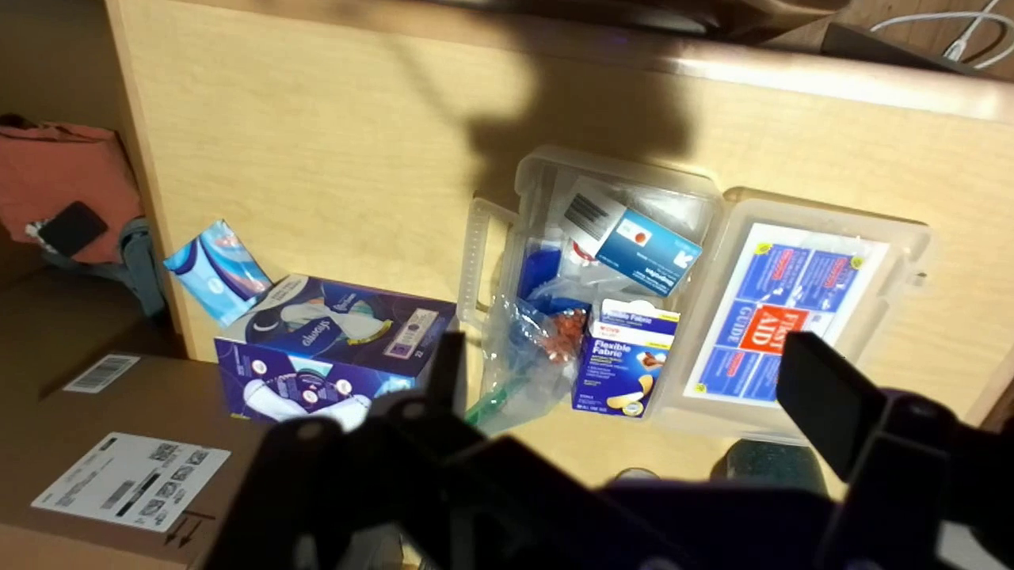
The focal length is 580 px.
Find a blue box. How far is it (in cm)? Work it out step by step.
Pixel: (622, 369)
Edge pixels: (581, 347), (662, 370)
Size in pixels = √((662 − 581)² + (370 − 347)²) = 84 px
True size ≈ 8.1 cm
Distance from the camera = focal length × true size / size in pixels = 580 × 8.1 / 84 = 55.9 cm
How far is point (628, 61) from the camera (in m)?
0.475
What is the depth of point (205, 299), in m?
0.688
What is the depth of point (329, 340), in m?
0.548
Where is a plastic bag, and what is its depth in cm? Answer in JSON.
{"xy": [527, 363], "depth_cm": 55.3}
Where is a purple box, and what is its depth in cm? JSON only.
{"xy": [341, 324], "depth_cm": 57.3}
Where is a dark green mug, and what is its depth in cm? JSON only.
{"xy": [771, 463], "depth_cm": 61.2}
